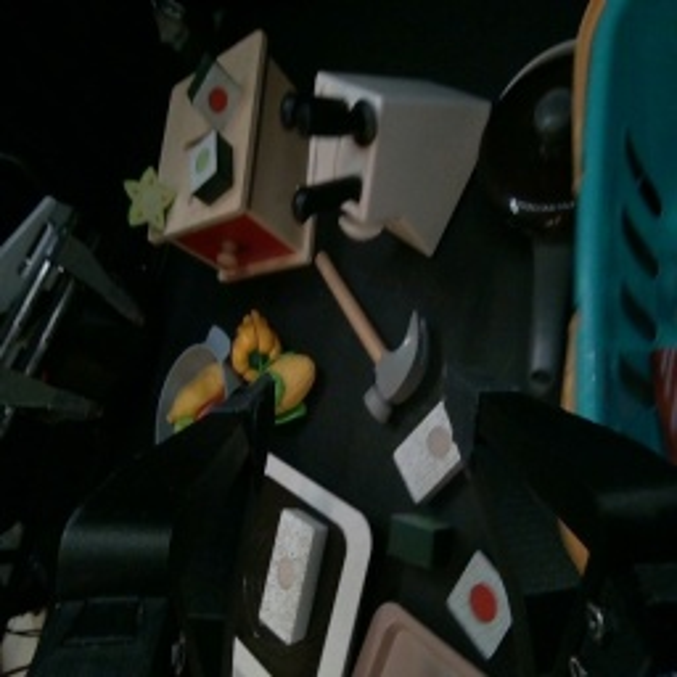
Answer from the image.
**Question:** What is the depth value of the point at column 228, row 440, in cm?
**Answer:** ~10.0 cm.

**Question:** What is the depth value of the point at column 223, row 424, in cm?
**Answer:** ~10.6 cm.

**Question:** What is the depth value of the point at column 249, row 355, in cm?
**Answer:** ~37.7 cm.

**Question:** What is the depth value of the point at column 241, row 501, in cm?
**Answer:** ~11.6 cm.

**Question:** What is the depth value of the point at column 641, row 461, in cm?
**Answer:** ~7.8 cm.

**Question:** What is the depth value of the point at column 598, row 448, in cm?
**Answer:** ~8.4 cm.

